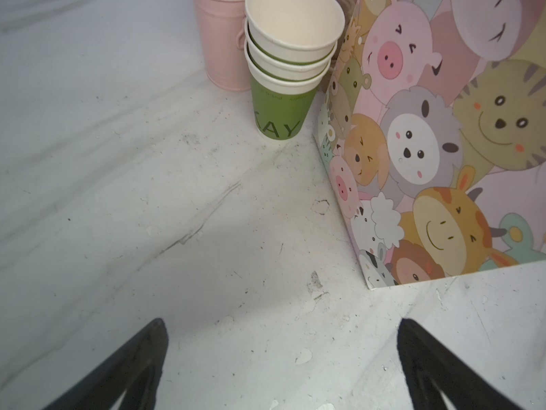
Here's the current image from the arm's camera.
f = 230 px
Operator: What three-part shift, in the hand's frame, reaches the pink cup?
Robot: left: 6.8 centimetres, up: 14.7 centimetres, forward: 25.5 centimetres
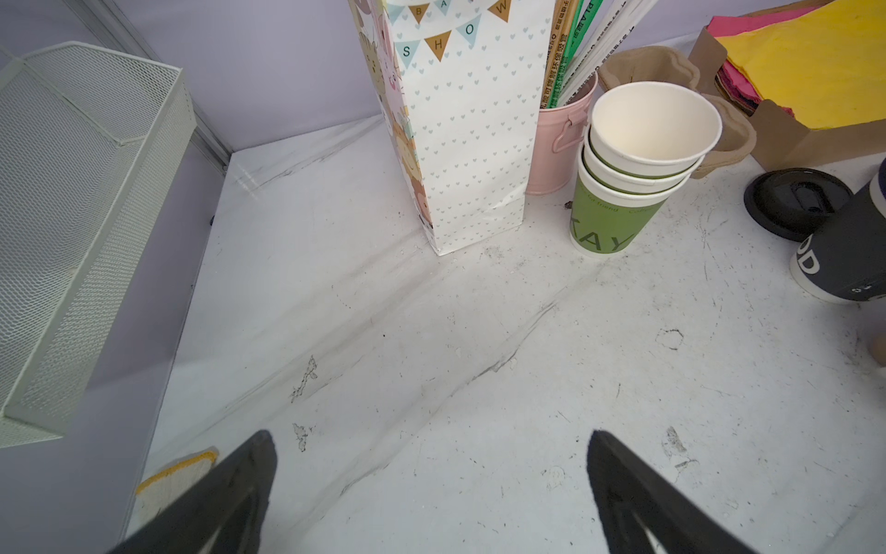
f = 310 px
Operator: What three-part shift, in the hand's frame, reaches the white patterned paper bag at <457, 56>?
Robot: right: 1.9 centimetres, up: 11.6 centimetres, forward: 19.1 centimetres
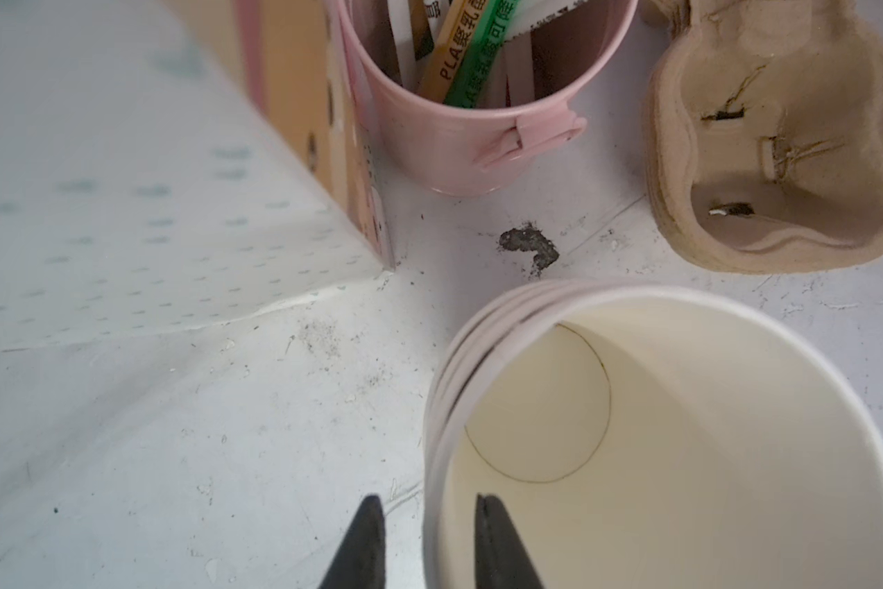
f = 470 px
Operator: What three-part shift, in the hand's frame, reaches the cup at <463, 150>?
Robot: right: 1.3 centimetres, up: 4.4 centimetres, forward: 10.9 centimetres
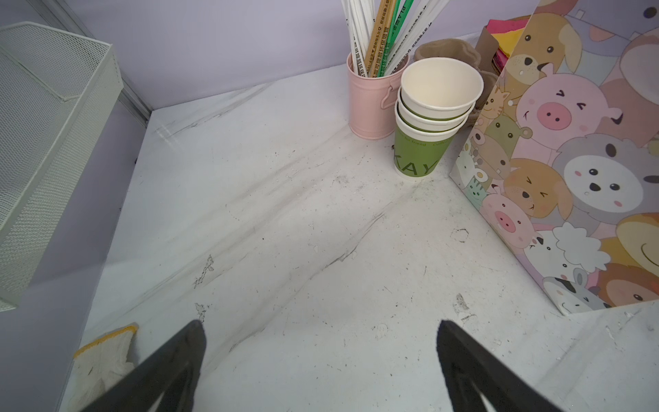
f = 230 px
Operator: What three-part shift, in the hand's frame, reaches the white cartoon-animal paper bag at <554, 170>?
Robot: right: 21.9 centimetres, up: 1.6 centimetres, forward: 14.2 centimetres
